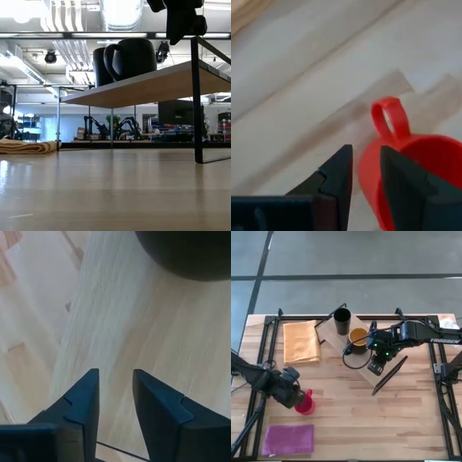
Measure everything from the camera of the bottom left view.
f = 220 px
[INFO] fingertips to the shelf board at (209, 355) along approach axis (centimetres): 5.7
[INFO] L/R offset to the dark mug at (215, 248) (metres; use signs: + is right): 0.036
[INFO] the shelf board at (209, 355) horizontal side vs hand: right
